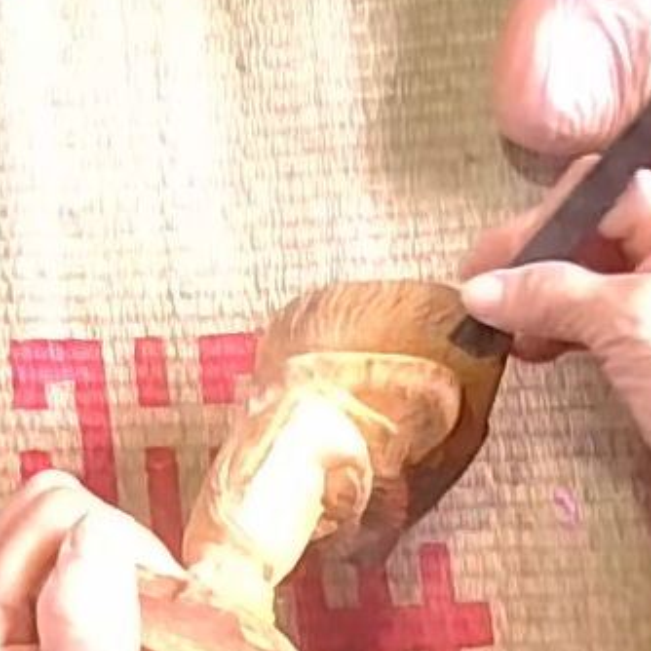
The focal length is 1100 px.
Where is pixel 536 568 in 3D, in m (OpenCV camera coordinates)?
(0.087, 0.100, 0.458)

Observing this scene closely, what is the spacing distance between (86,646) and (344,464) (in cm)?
12.9

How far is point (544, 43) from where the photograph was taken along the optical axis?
41.5cm

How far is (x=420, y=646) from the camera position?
45.8 cm

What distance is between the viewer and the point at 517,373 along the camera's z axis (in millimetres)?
460

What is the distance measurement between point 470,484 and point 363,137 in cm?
15.3

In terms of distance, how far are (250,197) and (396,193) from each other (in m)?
0.063

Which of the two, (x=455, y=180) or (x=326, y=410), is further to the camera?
(x=455, y=180)

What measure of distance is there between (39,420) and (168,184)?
11.8 centimetres

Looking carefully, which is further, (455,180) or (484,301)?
(455,180)

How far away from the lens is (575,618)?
455 mm

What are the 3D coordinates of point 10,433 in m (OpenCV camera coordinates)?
(-0.140, 0.048, 0.484)

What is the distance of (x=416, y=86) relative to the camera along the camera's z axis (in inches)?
18.51

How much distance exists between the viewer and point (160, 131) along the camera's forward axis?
481 mm

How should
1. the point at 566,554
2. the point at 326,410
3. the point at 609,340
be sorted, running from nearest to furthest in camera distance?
the point at 609,340, the point at 326,410, the point at 566,554

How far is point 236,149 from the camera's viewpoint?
1.560 ft

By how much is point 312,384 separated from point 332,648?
15.1 centimetres

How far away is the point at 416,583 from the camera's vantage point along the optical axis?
0.462 m

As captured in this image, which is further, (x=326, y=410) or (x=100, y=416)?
(x=100, y=416)

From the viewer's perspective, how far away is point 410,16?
1.542 feet

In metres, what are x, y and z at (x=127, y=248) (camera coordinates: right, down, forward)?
(-0.087, -0.034, 0.482)

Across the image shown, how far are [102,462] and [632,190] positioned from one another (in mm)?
255

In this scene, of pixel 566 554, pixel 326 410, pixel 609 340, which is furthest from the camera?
pixel 566 554
